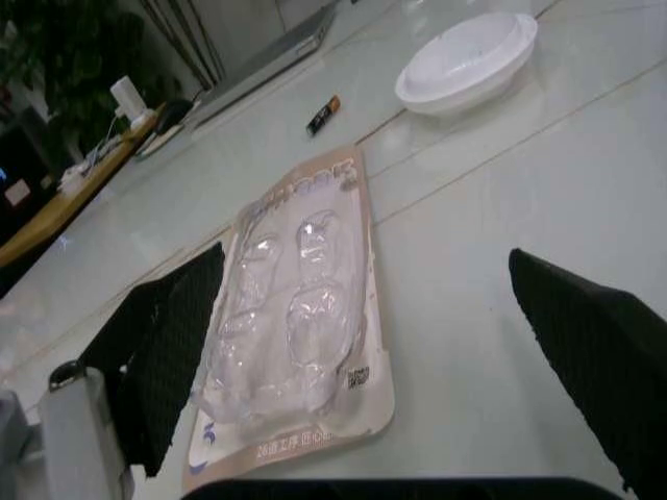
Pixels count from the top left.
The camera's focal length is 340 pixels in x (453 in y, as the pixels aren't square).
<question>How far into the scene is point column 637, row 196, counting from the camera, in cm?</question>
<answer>12.7 cm.</answer>
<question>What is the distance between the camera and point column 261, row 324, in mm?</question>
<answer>187 mm.</answer>
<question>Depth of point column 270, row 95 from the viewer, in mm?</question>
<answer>507 mm.</answer>
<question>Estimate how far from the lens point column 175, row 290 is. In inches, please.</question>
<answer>3.6 in.</answer>
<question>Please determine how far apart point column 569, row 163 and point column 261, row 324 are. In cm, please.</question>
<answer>16.3 cm.</answer>
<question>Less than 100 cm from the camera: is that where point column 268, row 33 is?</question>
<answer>No.</answer>
